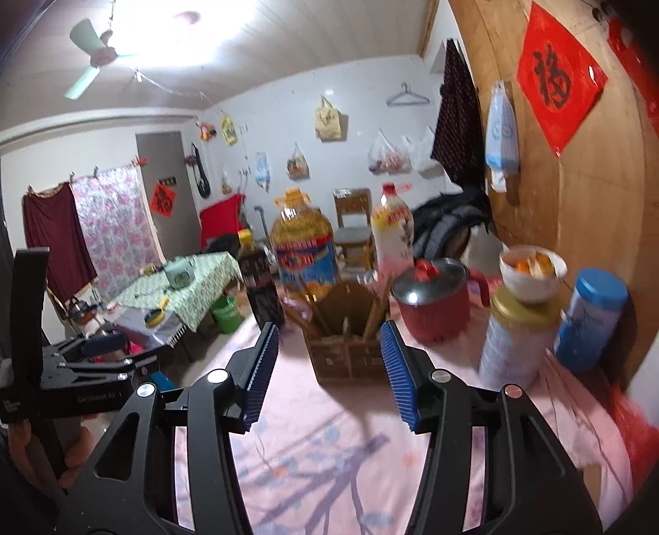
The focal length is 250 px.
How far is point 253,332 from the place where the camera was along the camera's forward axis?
653 millimetres

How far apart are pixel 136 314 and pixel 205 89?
220.1 centimetres

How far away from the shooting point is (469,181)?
3.651ft

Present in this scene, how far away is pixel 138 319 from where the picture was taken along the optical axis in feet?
4.463

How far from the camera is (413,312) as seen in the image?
47.2 cm

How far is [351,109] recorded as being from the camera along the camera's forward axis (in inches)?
86.82

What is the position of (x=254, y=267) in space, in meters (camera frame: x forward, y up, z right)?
(0.594, -0.011, -0.183)

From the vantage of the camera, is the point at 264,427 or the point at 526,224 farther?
the point at 526,224

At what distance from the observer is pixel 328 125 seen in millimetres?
2210

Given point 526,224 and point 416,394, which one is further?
point 526,224

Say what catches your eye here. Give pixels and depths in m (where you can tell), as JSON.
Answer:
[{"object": "blue jar", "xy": [589, 317]}, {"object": "red lidded pot", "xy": [433, 296], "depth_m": 0.446}, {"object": "wooden utensil holder", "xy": [350, 338], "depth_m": 0.406}]

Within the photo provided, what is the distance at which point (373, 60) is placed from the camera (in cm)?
191.9

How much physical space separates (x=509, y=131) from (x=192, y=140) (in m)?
3.329

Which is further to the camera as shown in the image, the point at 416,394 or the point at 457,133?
the point at 457,133

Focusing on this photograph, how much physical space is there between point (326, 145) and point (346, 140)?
0.707 feet

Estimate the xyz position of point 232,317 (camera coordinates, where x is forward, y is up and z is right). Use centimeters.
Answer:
(190.4, -43.6, -79.1)

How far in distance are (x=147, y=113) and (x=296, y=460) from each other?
117.05 inches

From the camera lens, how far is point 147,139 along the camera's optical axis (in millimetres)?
2066
